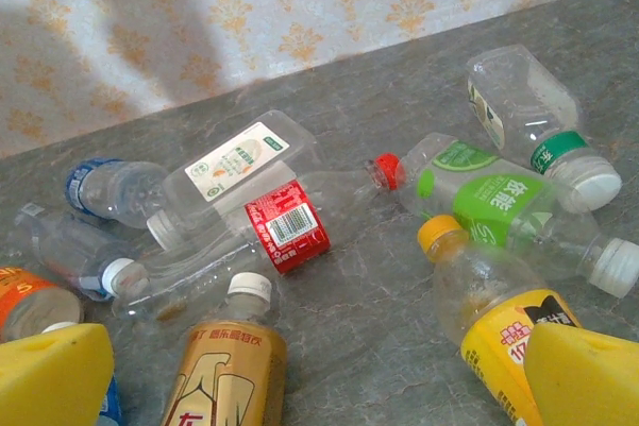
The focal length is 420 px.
Which of the red-labelled bottle near (286, 234) or the yellow-labelled bottle near (504, 329) could the wrist camera touch with a longer straight move?

the red-labelled bottle

Which way should a wrist camera swing, right or left, to re-center its view from the yellow-labelled bottle near (504, 329) to the red-labelled bottle near (286, 234)?

left

Suppose the image were accidentally flipped horizontally. Would the yellow-labelled bottle near (504, 329) then show up to the left or right of the gold-labelled bottle near (219, 387)?

left

For 'the gripper does not have the gold-labelled bottle near (219, 387) on its ___ side' to be inaccurate in the camera view, which word goes in the blank, right or left?

left

